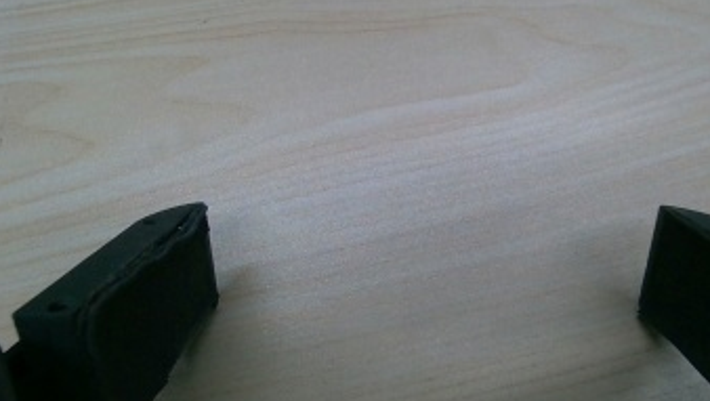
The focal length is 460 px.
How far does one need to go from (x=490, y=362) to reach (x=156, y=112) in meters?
0.11

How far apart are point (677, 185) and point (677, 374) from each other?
0.152 ft

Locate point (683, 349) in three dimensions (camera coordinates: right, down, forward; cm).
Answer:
(5.8, 2.6, 7.6)

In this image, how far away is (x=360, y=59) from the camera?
0.13 metres

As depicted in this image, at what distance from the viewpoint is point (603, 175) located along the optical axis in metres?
0.11

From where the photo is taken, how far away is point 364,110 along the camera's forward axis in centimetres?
12.5

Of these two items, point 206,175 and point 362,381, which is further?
point 206,175

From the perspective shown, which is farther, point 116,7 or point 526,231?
point 116,7

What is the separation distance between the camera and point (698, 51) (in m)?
0.13

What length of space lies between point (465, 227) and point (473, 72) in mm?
48

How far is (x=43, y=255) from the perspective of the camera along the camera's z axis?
0.11m

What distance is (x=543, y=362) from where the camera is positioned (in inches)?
3.69

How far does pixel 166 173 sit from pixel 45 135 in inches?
1.46

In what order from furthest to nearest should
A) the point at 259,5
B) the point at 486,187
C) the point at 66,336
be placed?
the point at 259,5 → the point at 486,187 → the point at 66,336

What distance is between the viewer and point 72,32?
144mm

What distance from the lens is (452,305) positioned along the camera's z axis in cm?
10.0

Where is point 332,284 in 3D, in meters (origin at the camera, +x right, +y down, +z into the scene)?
(-0.005, 0.019, 0.104)

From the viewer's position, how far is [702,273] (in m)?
0.07

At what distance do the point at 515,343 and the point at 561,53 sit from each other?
8.5cm

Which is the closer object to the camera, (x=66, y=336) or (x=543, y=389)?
(x=66, y=336)

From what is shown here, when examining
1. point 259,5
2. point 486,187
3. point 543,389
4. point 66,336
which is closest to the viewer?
point 66,336

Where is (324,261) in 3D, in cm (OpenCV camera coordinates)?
(-0.7, 1.4, 10.7)

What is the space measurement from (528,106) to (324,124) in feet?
0.18
